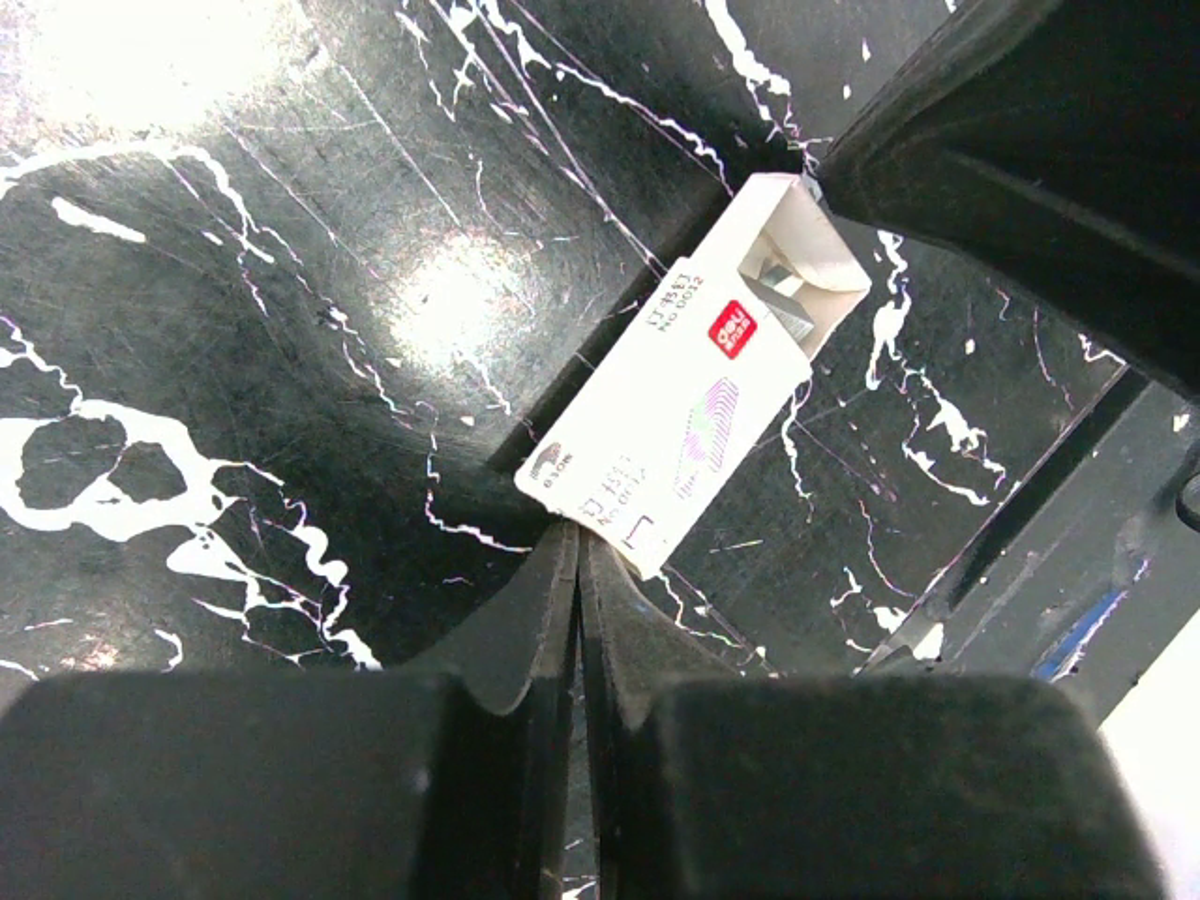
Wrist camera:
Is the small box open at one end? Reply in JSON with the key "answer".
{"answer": "yes"}
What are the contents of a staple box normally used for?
Staples are normally used for fastening sheets of paper together.
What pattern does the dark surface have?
It has irregular white veins, like marble.
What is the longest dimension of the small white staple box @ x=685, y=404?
about 0.071m
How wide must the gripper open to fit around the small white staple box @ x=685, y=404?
about 0.032m
